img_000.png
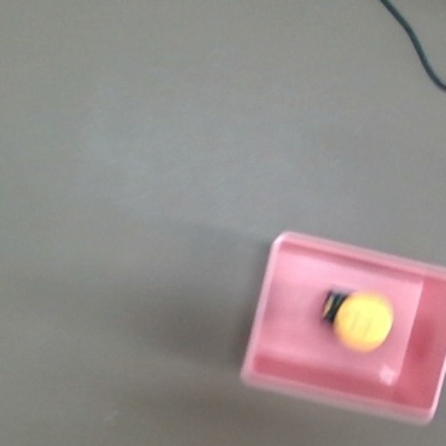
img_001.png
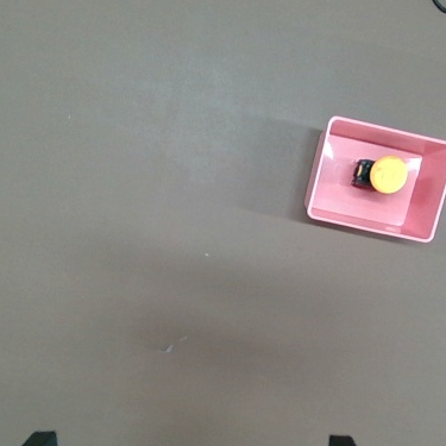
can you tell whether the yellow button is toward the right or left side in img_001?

right

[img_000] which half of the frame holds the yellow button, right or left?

right

